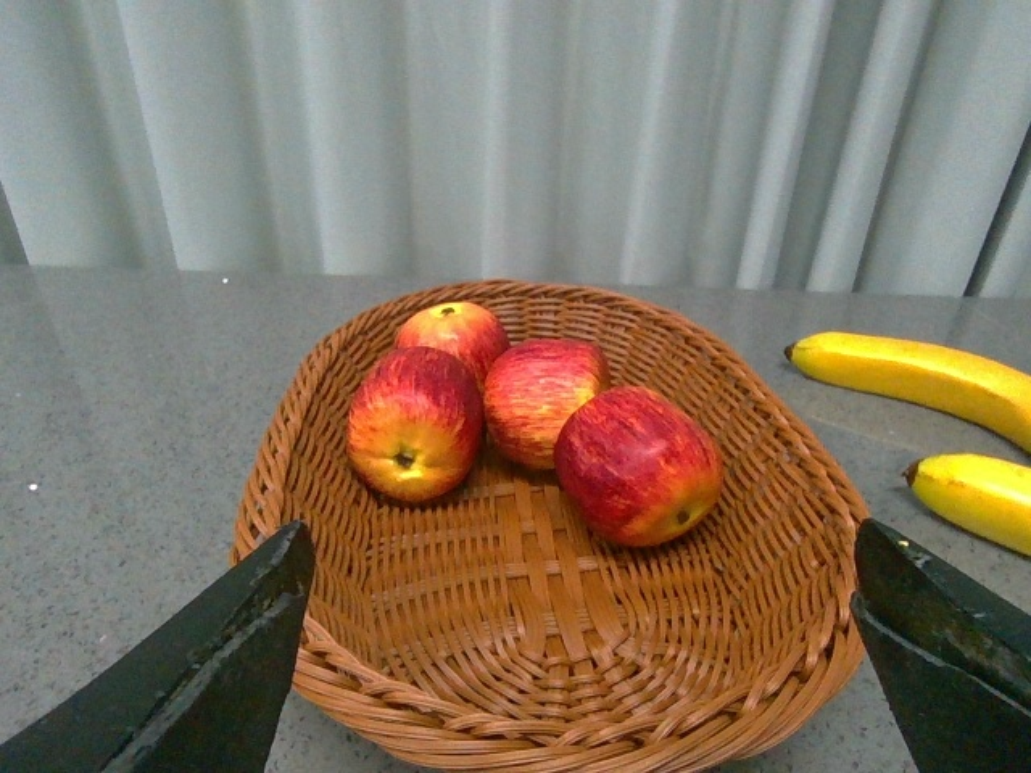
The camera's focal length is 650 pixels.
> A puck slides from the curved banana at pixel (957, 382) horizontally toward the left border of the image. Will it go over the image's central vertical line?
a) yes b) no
a
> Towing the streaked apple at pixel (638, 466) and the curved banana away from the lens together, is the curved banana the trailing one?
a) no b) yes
a
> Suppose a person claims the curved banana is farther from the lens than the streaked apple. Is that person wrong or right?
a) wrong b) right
b
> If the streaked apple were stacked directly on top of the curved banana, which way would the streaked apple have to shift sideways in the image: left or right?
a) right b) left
a
